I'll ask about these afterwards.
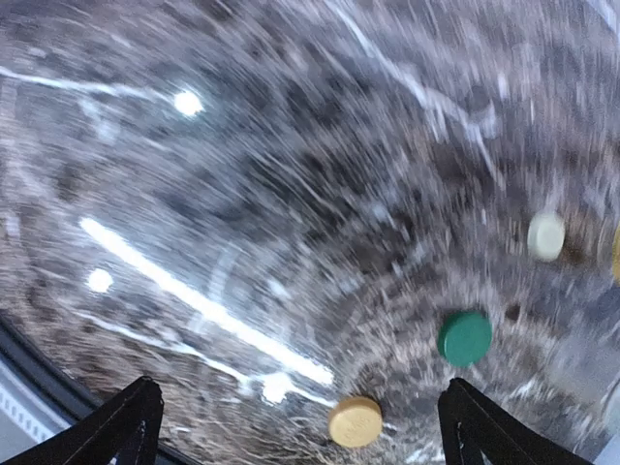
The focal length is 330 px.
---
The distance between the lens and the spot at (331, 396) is 21.5 centimetres.
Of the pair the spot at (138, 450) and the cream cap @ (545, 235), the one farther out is the cream cap @ (545, 235).
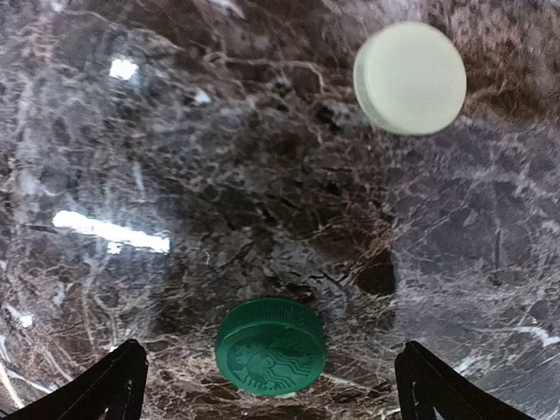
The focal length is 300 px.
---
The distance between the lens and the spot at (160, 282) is 9.8 centimetres.
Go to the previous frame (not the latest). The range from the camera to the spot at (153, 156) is 20.3 centimetres.
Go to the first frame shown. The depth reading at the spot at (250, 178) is 20.4 centimetres.
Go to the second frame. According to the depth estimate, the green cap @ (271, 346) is 9.1 centimetres from the camera.
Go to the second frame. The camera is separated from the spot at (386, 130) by 7.9 centimetres.
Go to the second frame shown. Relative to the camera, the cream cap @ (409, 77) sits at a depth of 6.9 centimetres.
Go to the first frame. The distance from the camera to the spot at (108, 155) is 20.3 centimetres.
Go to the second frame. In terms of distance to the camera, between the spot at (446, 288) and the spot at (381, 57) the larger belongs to the spot at (446, 288).
